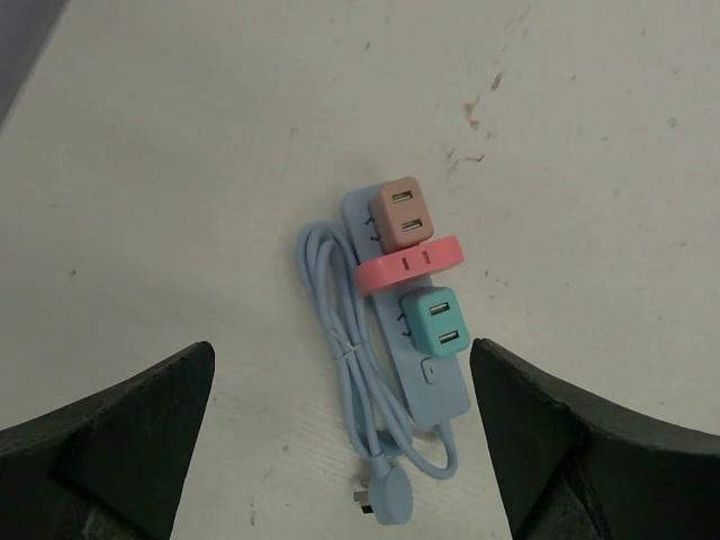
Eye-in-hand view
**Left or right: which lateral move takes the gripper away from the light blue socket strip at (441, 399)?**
Left.

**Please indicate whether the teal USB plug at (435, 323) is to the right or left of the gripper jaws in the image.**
Right.

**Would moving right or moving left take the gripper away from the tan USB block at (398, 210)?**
Left.

